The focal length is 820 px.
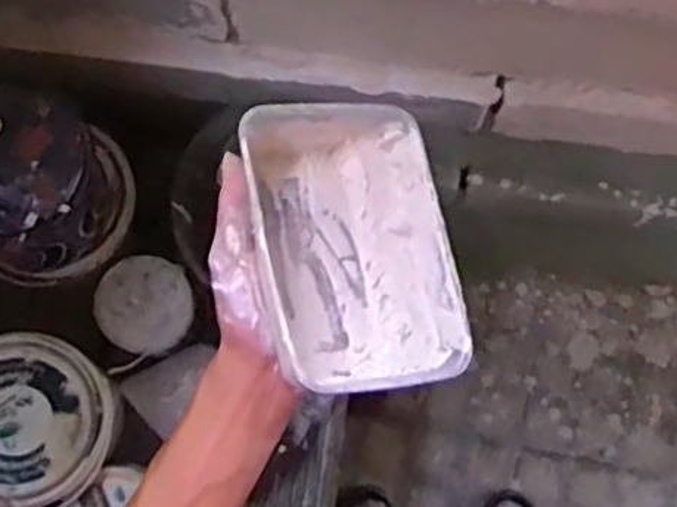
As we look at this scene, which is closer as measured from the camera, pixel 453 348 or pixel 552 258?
pixel 453 348

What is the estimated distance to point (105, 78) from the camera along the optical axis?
850 mm

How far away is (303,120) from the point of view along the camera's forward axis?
1.592ft

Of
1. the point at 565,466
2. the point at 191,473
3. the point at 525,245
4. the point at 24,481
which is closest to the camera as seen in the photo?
the point at 191,473

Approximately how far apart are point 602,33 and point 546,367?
0.868m

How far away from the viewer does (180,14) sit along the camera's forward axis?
0.863m

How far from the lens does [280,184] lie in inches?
19.96

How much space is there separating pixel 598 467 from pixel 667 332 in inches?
11.53

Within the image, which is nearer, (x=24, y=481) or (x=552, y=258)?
(x=24, y=481)

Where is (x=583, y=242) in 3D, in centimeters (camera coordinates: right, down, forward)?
(50.7, -2.3, 170.0)

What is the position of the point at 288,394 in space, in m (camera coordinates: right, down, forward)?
(-0.029, 0.083, 0.486)

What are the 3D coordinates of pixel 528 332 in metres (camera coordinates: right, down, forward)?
(0.370, 0.153, 1.598)

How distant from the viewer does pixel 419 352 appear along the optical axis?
487mm

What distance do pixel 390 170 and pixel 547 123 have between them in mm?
419

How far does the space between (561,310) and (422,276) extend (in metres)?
1.147

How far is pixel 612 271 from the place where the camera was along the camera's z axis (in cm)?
166.5

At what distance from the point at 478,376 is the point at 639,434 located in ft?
1.048

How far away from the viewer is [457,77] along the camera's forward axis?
0.871 m

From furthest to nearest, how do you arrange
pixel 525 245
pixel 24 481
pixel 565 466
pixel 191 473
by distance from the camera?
1. pixel 525 245
2. pixel 565 466
3. pixel 24 481
4. pixel 191 473

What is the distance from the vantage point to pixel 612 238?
1665 mm

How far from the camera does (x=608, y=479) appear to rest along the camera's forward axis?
154.7 centimetres

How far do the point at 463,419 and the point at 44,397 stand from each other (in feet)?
2.920

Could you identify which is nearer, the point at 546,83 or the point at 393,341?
the point at 393,341
